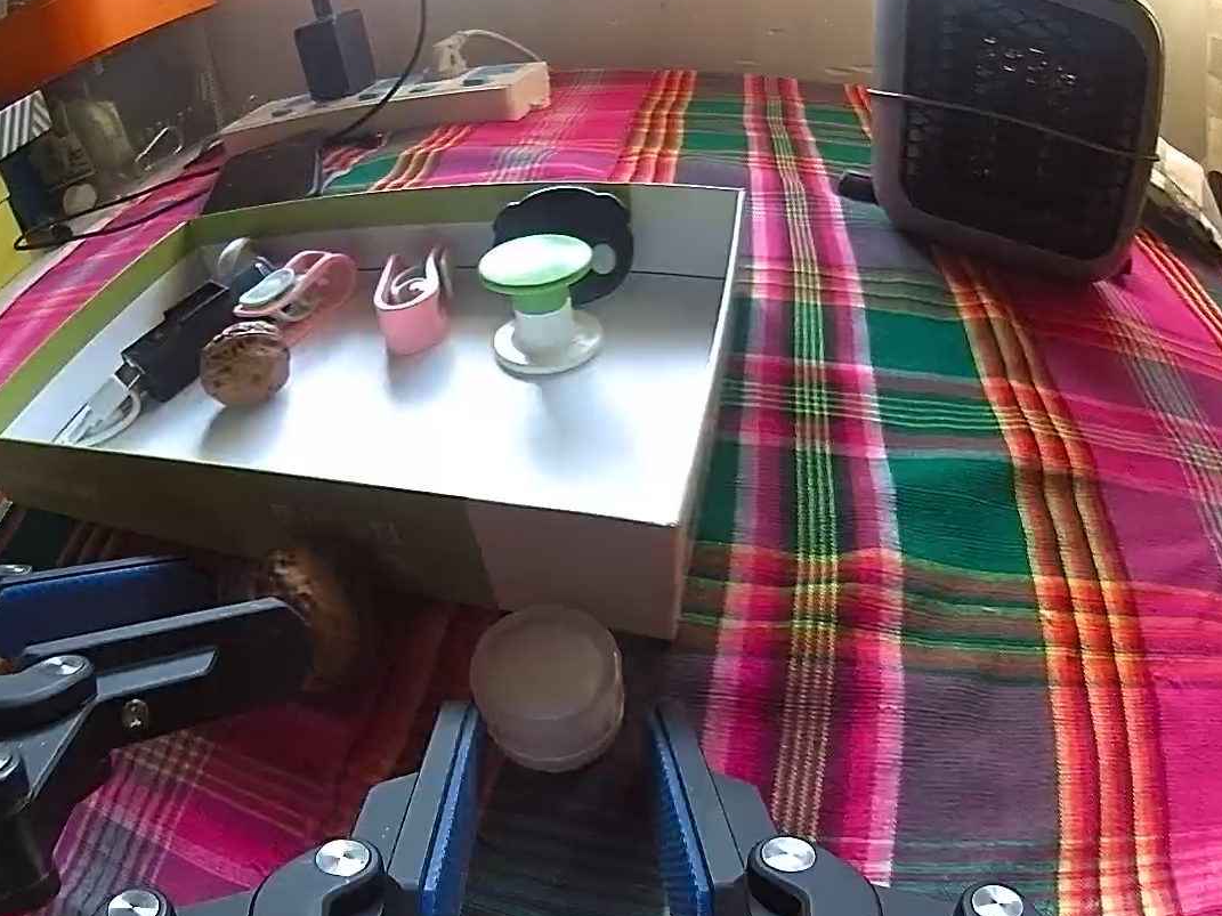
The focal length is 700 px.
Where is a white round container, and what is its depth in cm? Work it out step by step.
Pixel: (544, 669)
Opposite edges: (547, 606), (547, 771)
Span in pixels = 771 - 606 = 165 px
Real span ~ 3.0 cm
Depth = focal length * real span / span in pixels = 700 * 3.0 / 165 = 12.7 cm
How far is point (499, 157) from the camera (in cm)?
33.0
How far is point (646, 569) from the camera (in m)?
0.12
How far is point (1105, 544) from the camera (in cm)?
14.0
